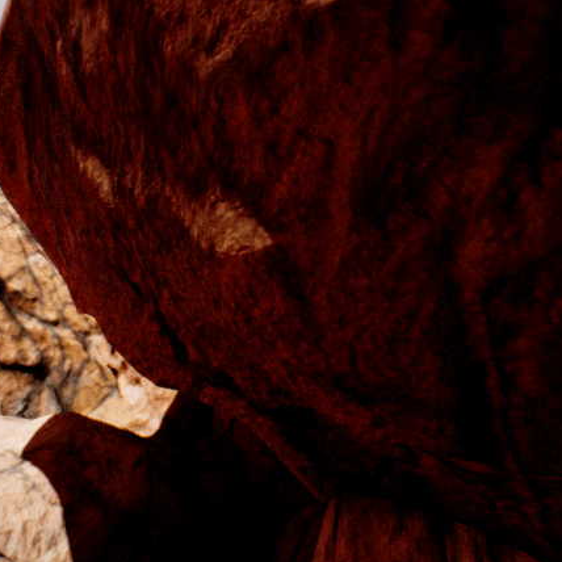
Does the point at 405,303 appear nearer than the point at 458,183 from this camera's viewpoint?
No

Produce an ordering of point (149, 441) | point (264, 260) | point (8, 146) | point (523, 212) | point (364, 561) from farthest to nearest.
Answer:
point (149, 441) → point (364, 561) → point (8, 146) → point (264, 260) → point (523, 212)

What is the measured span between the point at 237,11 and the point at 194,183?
55.7 inches

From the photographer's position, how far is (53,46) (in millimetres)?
4813

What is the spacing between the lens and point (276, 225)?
3308 mm

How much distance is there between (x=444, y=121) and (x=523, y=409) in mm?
2177

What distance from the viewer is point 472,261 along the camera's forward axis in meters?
2.81

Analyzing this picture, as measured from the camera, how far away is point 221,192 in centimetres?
346

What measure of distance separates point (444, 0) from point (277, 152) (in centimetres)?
141

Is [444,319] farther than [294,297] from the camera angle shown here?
No

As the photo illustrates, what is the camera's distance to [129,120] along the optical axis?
165 inches

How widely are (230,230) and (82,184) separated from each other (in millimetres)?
2725

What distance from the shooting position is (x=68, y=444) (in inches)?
408

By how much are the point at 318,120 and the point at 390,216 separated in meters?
0.83

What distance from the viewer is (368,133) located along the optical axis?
2.75m

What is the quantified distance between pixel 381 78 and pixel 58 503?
11194 mm

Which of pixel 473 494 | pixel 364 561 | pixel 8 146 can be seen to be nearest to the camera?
pixel 473 494

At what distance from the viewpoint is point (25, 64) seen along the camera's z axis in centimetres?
571

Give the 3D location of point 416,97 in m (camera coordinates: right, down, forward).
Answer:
(0.85, -1.16, 2.61)

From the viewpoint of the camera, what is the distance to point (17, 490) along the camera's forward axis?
922 cm

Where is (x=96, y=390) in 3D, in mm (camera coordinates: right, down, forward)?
(-11422, 6668, 25986)

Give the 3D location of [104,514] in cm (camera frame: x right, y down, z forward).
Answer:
(-434, 564, 1061)

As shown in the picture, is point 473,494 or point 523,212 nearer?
point 523,212
